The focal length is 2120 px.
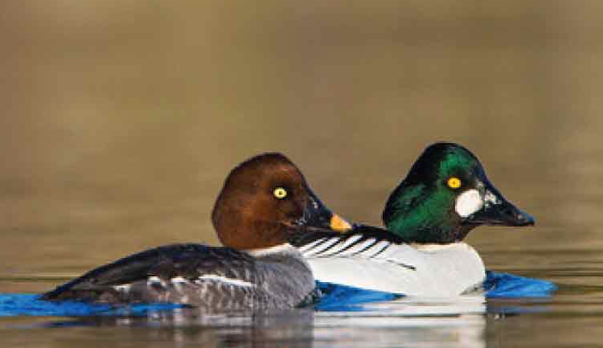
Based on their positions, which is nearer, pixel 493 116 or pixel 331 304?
pixel 331 304

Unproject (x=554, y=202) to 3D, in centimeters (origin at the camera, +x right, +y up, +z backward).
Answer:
(244, -28, -2037)

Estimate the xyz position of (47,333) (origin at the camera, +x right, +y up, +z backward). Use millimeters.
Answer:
(-1476, -928, -12294)

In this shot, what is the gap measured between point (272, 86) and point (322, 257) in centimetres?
2508

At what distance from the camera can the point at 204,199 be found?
845 inches

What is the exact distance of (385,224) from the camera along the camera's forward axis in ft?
51.7

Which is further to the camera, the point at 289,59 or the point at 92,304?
the point at 289,59

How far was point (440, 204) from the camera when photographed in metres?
15.4

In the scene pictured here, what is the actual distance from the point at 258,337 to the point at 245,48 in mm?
40185

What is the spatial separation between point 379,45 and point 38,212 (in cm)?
3417

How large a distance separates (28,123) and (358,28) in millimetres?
27243

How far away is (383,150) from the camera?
27102 mm

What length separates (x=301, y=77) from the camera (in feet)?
138

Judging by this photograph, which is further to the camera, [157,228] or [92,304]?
[157,228]

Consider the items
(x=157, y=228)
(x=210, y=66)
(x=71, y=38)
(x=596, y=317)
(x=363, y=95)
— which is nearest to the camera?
(x=596, y=317)

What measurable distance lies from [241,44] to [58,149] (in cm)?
2586

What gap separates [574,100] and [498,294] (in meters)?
20.5

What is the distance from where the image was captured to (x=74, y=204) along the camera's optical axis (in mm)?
21279

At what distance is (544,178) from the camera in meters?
22.9

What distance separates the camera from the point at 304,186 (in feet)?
47.0

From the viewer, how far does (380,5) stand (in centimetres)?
7165

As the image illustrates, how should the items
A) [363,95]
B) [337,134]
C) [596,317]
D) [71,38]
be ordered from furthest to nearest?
[71,38] → [363,95] → [337,134] → [596,317]

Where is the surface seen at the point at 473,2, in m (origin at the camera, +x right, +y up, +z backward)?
(5.56, 5.57, -68.55)
